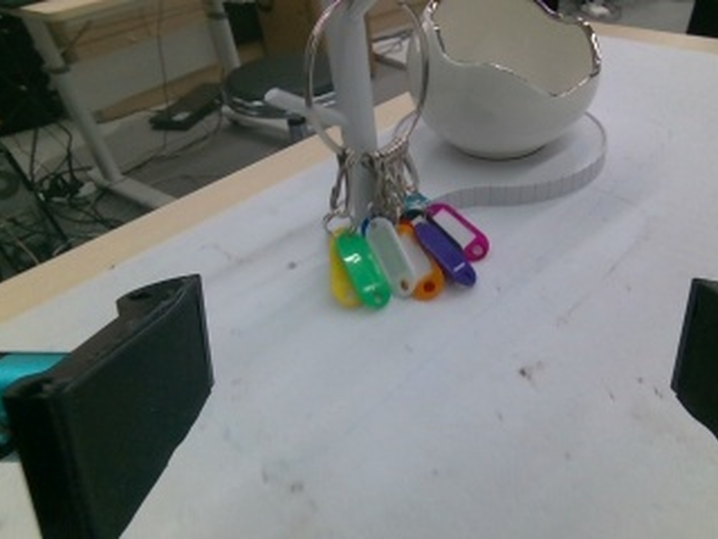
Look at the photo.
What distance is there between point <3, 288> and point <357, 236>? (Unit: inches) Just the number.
10.4
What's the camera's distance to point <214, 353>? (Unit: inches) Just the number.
10.4
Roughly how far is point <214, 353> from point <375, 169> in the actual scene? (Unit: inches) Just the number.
5.3
